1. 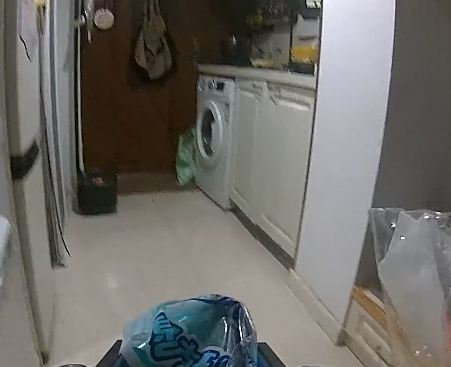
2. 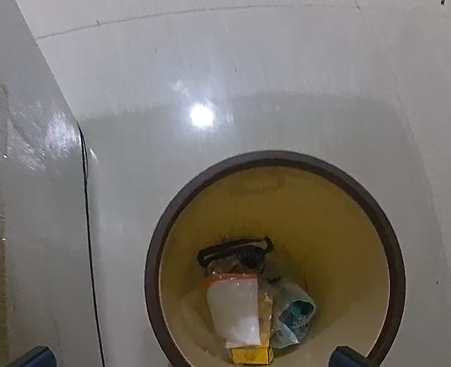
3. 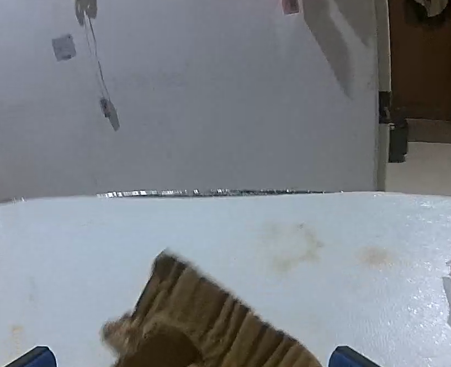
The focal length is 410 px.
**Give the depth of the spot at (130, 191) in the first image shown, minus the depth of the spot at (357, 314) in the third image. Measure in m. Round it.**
2.7 m

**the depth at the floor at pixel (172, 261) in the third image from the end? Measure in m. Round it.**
2.0 m

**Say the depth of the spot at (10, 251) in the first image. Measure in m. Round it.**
0.4 m

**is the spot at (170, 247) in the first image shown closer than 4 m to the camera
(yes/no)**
Yes

